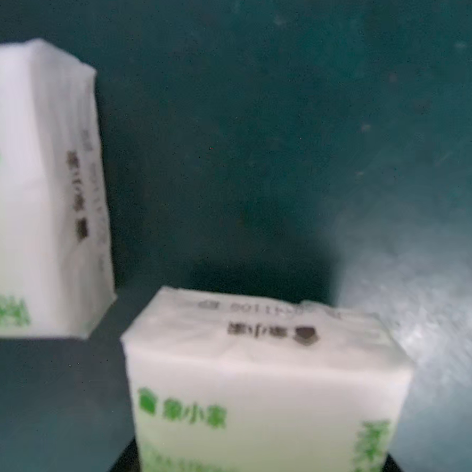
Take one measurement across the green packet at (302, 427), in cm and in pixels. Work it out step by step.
True size: about 4.5 cm
Edges: (135, 427), (396, 427)
Apparent size = 396 - 135 = 261 px
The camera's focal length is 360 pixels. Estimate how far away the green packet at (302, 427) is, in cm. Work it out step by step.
Distance from the camera = focal length * true size / apparent size = 360 * 4.5 / 261 = 6.2 cm
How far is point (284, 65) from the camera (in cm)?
8.0
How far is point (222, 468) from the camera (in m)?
0.063
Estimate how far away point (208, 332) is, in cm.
6.3
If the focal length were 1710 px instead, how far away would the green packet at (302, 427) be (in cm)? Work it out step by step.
Distance from the camera = focal length * true size / apparent size = 1710 * 4.5 / 261 = 29.5 cm
